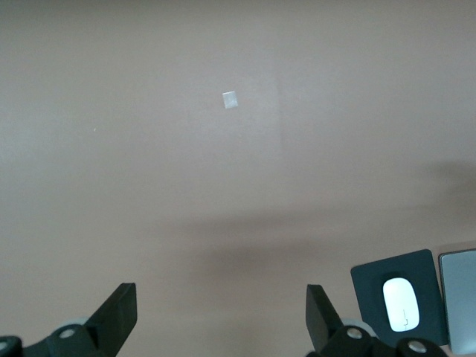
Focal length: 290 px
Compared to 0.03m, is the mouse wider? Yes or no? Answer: Yes
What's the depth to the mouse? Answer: Approx. 0.561m
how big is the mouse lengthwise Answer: Approx. 0.110m
